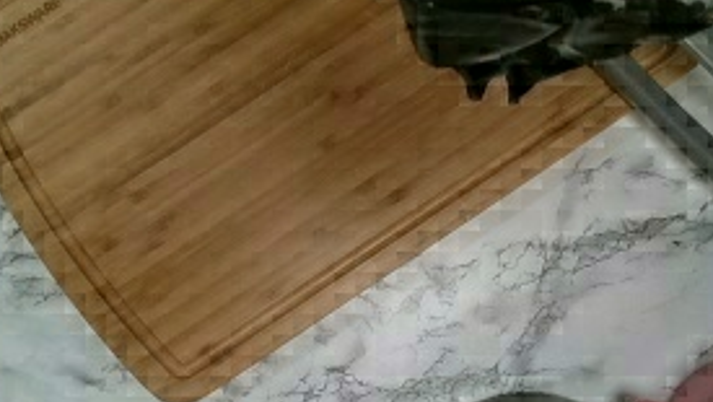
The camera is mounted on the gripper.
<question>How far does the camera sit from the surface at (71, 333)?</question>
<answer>about 50.0 cm</answer>
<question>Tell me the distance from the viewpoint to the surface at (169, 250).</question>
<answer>about 48.5 cm</answer>
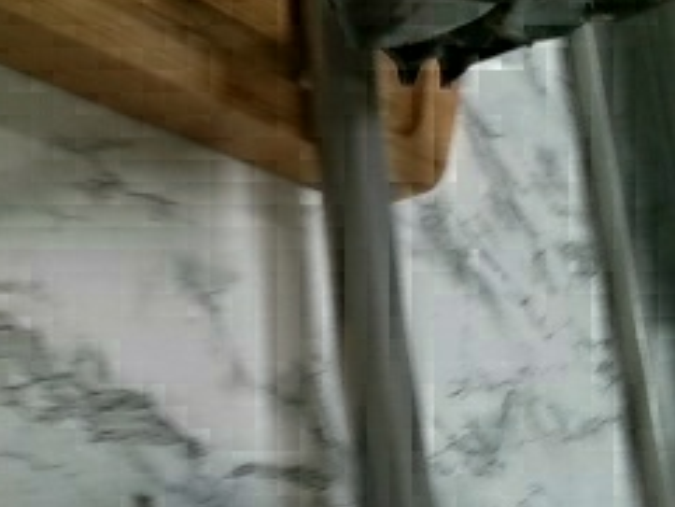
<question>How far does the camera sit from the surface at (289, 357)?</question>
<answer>about 21.7 cm</answer>
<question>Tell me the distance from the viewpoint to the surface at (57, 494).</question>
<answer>about 16.5 cm</answer>
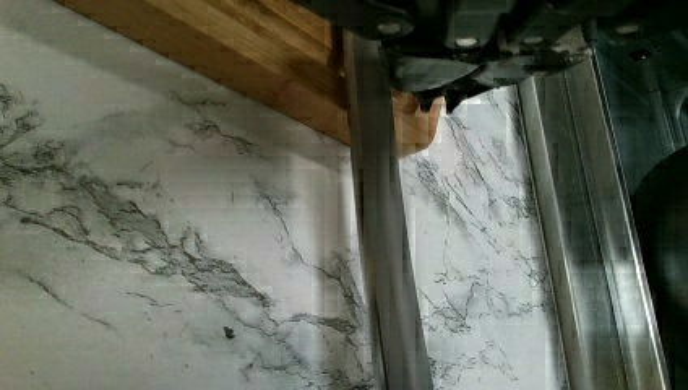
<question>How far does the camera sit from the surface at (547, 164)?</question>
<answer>about 32.2 cm</answer>
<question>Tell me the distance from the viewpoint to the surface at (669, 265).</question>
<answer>about 28.0 cm</answer>
